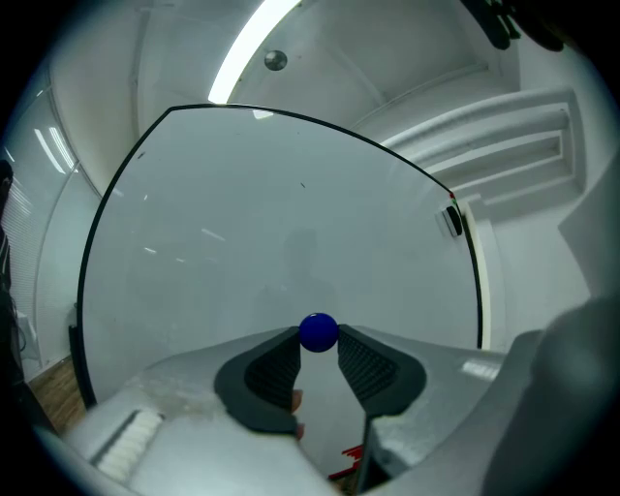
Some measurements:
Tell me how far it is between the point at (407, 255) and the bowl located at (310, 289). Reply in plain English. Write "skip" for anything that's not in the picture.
skip

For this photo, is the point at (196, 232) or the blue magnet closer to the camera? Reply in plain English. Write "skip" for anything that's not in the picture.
The closer one is the blue magnet.

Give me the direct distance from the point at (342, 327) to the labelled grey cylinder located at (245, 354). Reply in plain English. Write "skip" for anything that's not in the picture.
skip

